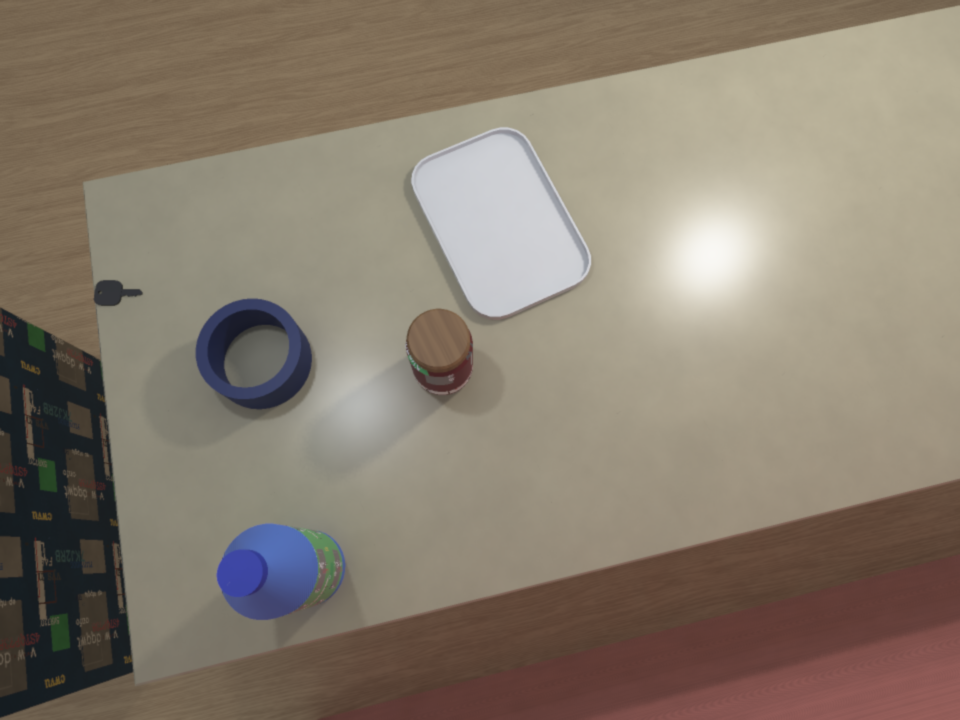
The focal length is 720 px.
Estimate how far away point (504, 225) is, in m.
0.758
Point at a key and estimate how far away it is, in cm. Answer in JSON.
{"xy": [112, 292], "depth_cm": 73.5}
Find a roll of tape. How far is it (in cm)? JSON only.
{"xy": [236, 324], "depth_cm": 70.7}
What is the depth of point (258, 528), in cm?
53.5
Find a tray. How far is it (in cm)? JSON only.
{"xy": [500, 223], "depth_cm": 75.9}
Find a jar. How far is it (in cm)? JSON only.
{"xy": [440, 351], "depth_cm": 62.1}
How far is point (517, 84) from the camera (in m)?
1.589
